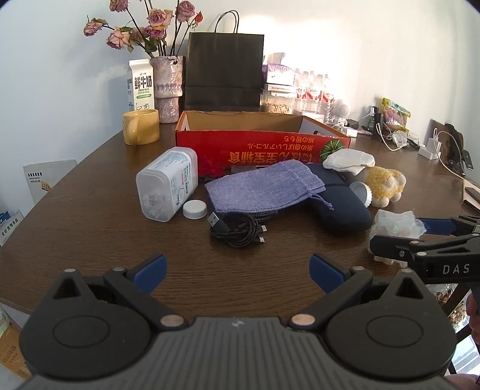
1. Pushing the yellow mug located at column 140, row 124 leftward: does that bring it nearer the image centre?
no
2. If I exchange the positions of the yellow plush toy located at column 385, row 183 and the white cap located at column 194, row 209, which way does the yellow plush toy located at column 385, row 183 travel in this photo, left or right?
left
3. If the photo is revealed on screen with an upward wipe, which of the yellow mug located at column 140, row 124 or the white cap located at column 194, row 209 shows up first?
the white cap
4. Suppose a pointer is wrongly resting on the yellow plush toy located at column 385, row 183 instead of the white cap located at column 194, row 209. To fix it, should it slide right or left in the picture?
left
